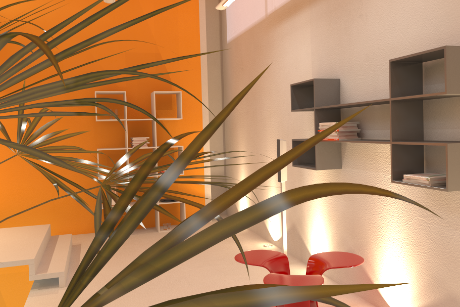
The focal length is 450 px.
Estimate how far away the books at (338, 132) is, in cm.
367.4
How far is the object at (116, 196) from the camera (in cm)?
630.4
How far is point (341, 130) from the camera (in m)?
3.660
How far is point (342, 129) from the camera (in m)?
3.665
